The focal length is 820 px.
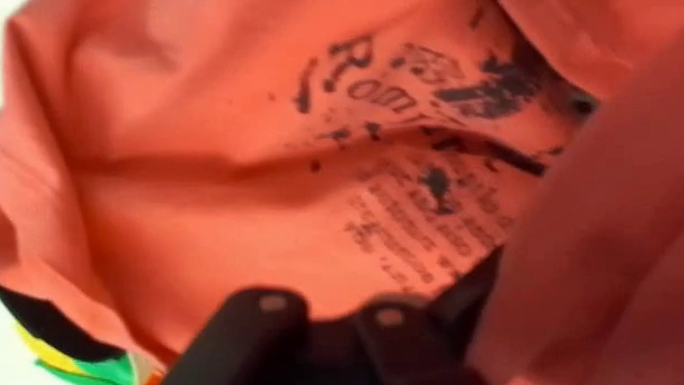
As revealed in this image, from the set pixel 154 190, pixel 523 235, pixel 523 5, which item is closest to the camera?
pixel 523 235

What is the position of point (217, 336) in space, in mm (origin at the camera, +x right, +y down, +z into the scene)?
(-18, 20, 117)

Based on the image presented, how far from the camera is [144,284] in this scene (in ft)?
0.922

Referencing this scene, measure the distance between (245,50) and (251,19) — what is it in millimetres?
11

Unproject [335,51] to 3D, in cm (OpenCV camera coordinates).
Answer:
(-0.2, -4.2, 24.2)

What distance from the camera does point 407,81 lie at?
0.240 m

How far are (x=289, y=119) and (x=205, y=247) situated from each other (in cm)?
5.2

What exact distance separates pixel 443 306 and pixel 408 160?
125 mm

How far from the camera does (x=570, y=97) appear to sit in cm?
23.6

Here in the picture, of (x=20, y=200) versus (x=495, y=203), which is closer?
(x=495, y=203)

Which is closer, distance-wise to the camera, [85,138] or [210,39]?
[210,39]

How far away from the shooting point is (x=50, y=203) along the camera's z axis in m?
0.274

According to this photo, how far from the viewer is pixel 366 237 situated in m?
0.254

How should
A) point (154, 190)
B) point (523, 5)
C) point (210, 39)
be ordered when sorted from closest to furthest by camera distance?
point (523, 5)
point (210, 39)
point (154, 190)

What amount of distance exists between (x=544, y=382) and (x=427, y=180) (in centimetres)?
15.1

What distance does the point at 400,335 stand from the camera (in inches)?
4.73

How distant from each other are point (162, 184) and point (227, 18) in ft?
0.210

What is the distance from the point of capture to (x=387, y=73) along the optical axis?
0.241 metres

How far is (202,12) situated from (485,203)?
0.335 feet

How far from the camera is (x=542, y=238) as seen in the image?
141mm

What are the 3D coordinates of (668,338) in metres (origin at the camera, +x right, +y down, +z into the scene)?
(0.048, 0.022, 0.120)

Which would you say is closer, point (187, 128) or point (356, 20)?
point (356, 20)

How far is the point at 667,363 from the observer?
0.105 m
